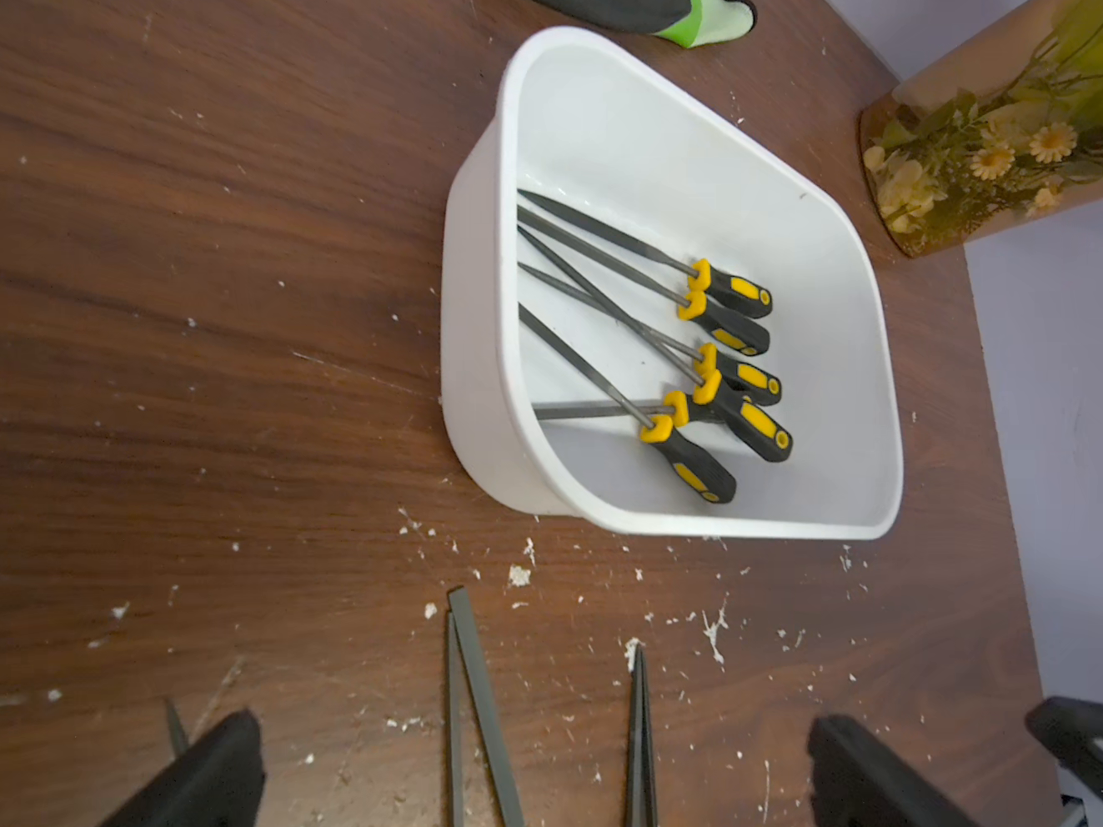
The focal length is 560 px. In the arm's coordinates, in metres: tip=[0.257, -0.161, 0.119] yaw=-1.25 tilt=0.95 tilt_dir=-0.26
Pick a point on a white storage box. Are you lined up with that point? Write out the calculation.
White storage box: pixel (597, 137)
Where the gripper would land if lowered straight down: (327, 660)
Gap right in the image ≈ 0.080 m
Gap up in the image ≈ 0.189 m
Image right, in the arm's axes = (cos(yaw), sin(yaw)) = (cos(-1.25), sin(-1.25)) = (0.315, -0.949)
Image up, in the arm's axes = (-sin(yaw), cos(yaw)) = (0.949, 0.315)
Move = gap right · image right + gap up · image up = 0.080 · (0.315, -0.949) + 0.189 · (0.949, 0.315) = (0.205, -0.016) m
Goal = tip + move = (0.257, -0.161) + (0.205, -0.016) = (0.462, -0.177) m
Distance to move = √(0.205² + (-0.016)²) = 0.206 m
Lined up (within 0.02 m)? 0.206 ≥ 0.02, so no
